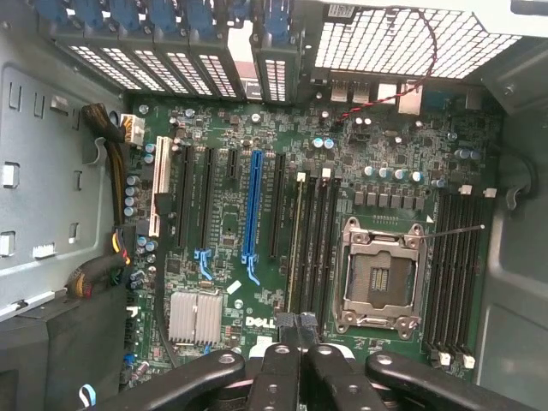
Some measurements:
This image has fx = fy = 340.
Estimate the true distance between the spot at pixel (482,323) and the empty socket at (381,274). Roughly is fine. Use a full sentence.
The spot at pixel (482,323) and the empty socket at (381,274) are 97 mm apart.
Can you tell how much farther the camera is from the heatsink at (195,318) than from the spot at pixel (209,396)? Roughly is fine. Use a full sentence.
The offset in depth of the heatsink at (195,318) relative to the spot at pixel (209,396) is 204 mm.
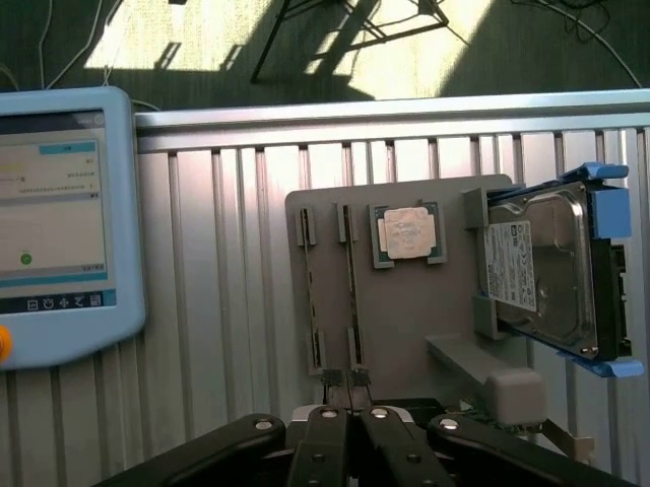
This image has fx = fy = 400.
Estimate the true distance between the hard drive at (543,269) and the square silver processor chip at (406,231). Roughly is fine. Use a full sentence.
The hard drive at (543,269) and the square silver processor chip at (406,231) are 119 mm apart.
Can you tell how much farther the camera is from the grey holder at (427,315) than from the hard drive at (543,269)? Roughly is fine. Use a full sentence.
The offset in depth of the grey holder at (427,315) relative to the hard drive at (543,269) is 108 mm.
